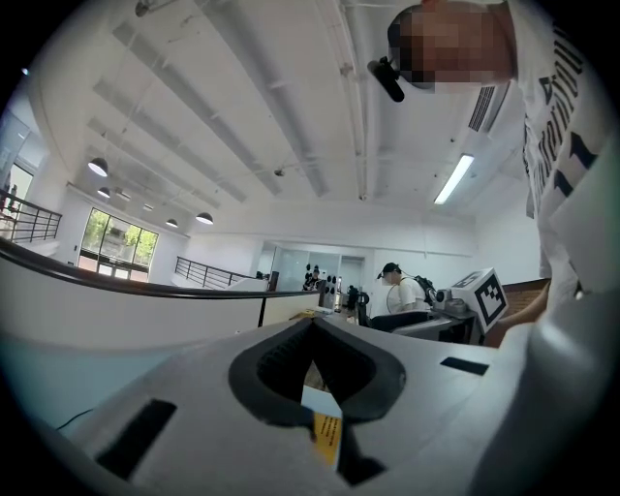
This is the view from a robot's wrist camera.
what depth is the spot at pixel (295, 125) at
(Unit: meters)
2.194 m.
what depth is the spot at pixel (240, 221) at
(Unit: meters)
4.865 m.
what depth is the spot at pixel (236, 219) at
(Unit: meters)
4.975 m.
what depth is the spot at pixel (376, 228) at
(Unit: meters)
3.364 m.
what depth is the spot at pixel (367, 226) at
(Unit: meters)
3.452 m.
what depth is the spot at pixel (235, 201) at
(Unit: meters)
5.028 m.
